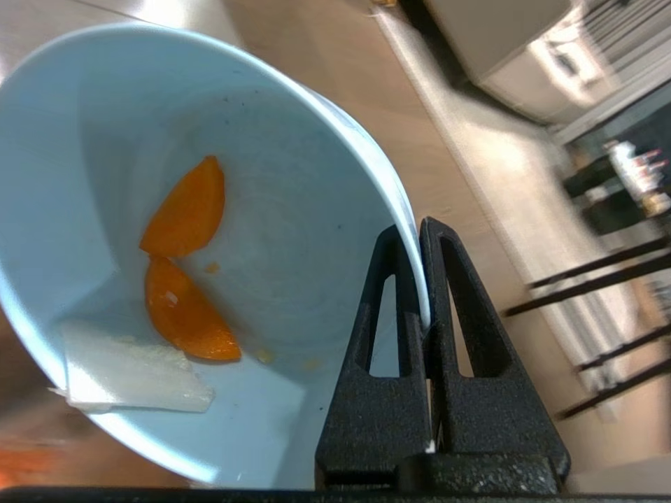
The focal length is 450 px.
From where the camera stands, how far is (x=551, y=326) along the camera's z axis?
1919 millimetres

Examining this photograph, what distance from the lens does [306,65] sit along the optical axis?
144.8 centimetres

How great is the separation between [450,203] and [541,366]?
28.75 inches

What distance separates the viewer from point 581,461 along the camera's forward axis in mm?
1494

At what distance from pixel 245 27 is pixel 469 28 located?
1.343 meters

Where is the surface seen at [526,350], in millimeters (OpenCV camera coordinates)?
(733, 379, 1660)

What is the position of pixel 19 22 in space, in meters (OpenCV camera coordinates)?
(-0.476, -0.347, 0.728)

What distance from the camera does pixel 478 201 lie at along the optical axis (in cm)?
198.6

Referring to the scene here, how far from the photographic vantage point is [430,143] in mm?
1891

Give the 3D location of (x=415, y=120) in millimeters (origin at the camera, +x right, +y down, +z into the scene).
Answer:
(339, -554, 1883)

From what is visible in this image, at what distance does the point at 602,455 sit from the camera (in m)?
1.620

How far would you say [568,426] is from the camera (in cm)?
155.2

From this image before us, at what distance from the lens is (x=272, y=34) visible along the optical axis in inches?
54.01

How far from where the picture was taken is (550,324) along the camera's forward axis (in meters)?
1.926
